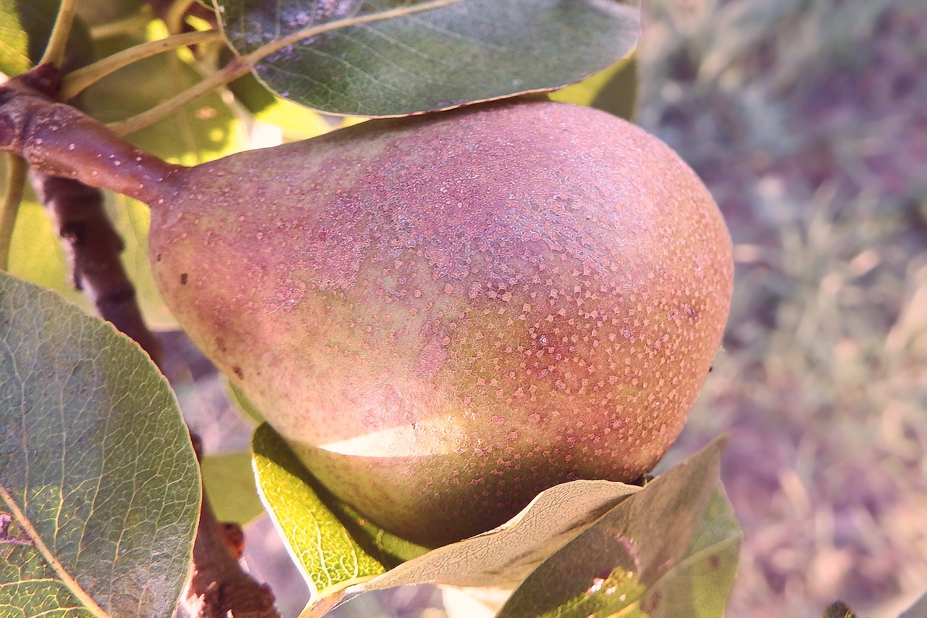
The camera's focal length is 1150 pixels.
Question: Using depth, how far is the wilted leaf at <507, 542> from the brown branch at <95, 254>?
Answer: ~86 mm

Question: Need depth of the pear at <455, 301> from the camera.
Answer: ~150 mm

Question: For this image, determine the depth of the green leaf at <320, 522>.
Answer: ~164 mm

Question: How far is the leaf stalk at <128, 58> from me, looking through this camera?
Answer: ~173 mm

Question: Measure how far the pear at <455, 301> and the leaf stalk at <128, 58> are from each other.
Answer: ~66 mm

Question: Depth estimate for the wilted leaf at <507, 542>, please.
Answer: ~150 mm

